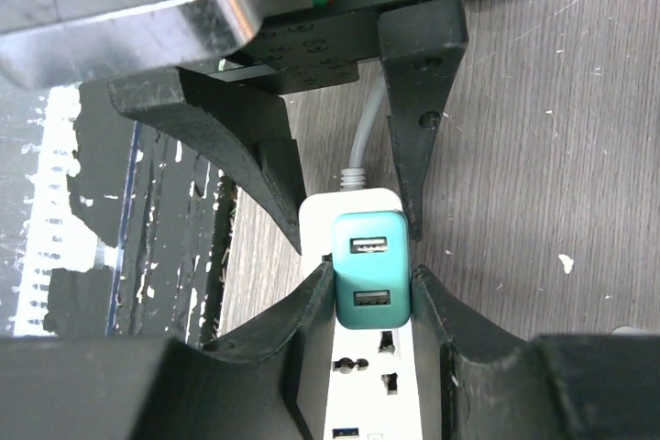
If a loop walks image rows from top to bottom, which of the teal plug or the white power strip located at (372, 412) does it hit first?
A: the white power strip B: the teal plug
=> B
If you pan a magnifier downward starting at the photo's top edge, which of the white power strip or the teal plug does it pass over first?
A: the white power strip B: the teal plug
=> B
